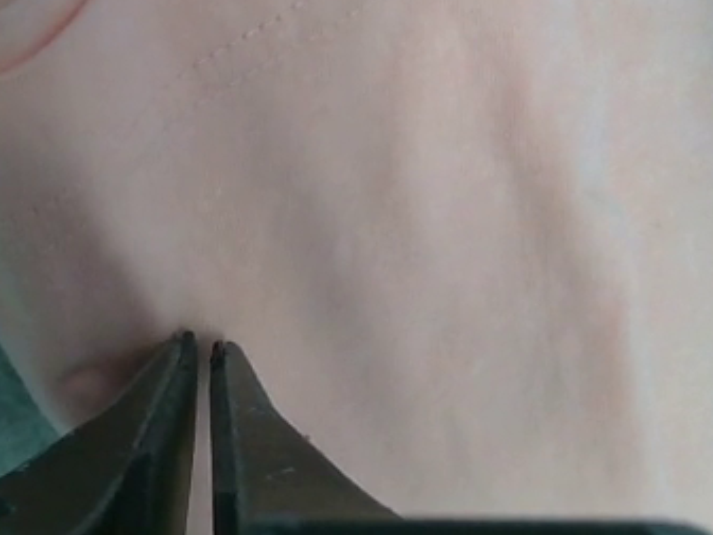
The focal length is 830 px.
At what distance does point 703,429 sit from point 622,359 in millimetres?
46

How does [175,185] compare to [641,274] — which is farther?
[641,274]

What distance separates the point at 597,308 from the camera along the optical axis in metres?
0.20

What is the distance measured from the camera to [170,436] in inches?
3.76

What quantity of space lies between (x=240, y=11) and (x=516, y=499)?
0.13 m

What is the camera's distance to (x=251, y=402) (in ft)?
0.36

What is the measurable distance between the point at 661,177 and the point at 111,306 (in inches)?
5.00

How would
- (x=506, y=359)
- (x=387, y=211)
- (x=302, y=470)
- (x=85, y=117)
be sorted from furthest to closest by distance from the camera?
(x=506, y=359), (x=387, y=211), (x=85, y=117), (x=302, y=470)

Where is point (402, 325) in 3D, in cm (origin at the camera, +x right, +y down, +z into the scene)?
(0.9, 1.2, 17.1)

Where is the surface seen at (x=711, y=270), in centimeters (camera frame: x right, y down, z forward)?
(8.6, 0.1, 21.7)

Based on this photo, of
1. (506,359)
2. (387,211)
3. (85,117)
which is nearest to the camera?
(85,117)

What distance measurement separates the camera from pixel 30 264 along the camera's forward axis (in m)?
0.13

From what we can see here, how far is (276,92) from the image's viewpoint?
0.463 ft

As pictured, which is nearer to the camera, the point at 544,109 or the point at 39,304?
the point at 39,304

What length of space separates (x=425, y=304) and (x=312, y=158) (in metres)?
0.04

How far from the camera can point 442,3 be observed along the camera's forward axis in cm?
15.1

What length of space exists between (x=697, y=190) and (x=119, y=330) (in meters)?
0.14

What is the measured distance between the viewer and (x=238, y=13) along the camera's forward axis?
133 millimetres

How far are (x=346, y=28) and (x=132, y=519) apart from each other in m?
0.10

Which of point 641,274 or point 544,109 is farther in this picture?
point 641,274

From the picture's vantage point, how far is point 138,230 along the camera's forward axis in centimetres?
13.6

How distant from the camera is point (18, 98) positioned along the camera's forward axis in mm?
118

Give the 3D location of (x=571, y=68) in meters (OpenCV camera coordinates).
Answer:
(0.042, -0.039, 0.172)
